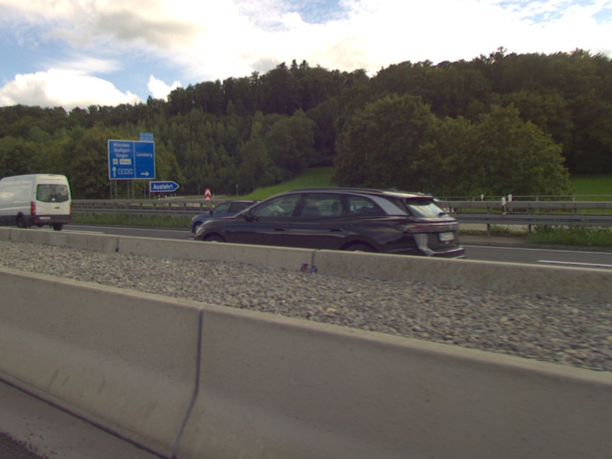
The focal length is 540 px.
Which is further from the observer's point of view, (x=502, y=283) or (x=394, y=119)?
(x=394, y=119)

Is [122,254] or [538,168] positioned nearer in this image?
[122,254]

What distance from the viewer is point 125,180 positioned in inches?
2235

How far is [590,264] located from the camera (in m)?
4.35

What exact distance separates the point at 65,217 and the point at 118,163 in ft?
121

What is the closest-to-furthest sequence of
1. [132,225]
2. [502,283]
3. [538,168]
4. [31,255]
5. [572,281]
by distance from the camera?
[572,281], [502,283], [31,255], [132,225], [538,168]

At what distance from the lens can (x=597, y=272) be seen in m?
4.28

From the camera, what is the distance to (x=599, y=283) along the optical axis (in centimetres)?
430

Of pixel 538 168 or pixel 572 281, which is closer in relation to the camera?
pixel 572 281

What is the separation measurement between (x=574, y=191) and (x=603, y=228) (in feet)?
119

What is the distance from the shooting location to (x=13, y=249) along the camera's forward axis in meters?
8.22

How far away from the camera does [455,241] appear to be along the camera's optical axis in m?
7.19

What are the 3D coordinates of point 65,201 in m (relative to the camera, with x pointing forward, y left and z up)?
(21.50, 9.97, 1.12)

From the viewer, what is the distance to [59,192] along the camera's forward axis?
21.4 metres

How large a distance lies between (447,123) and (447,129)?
0.73m

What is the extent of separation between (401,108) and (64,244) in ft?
127

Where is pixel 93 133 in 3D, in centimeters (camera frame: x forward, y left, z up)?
(7439, 3065, 1341)

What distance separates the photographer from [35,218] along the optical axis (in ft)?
73.5

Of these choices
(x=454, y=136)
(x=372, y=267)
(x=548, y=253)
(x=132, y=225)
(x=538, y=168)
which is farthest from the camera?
(x=454, y=136)

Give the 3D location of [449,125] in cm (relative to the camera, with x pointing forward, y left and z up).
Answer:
(4168, -1070, 766)

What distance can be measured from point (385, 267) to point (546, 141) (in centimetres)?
3759

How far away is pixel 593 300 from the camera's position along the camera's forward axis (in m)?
4.20

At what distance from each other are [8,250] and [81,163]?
7062 centimetres
